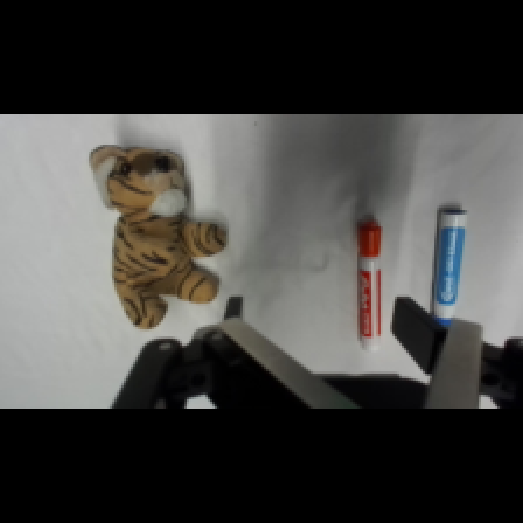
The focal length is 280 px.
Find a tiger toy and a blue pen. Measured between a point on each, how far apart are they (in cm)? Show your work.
Tiger toy: at (155, 248), depth ≈ 20.2 cm
Blue pen: at (454, 225), depth ≈ 23.5 cm
Gap across the image ≈ 23.7 cm
Depth gap = 23.5 − 20.2 = 3.3 cm
Distance = √(gap across the image² + depth gap²) = √(23.7² + 3.3²) = 23.9 cm
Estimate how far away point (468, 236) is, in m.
0.251
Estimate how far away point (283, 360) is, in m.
0.088
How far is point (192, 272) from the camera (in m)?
0.266
